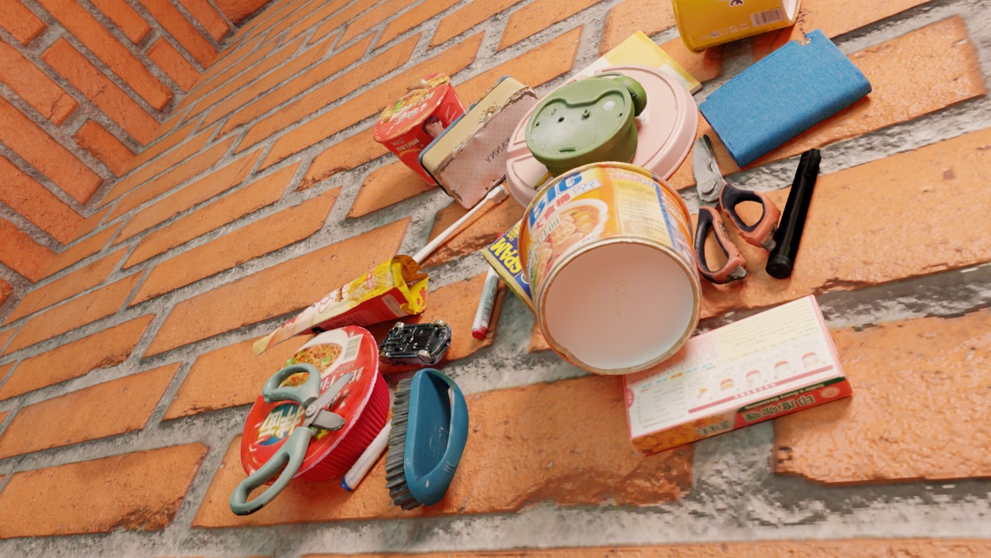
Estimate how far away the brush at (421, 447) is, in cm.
65.8
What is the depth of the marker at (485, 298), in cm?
78.7
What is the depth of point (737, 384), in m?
0.516
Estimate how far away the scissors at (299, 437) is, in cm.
72.1
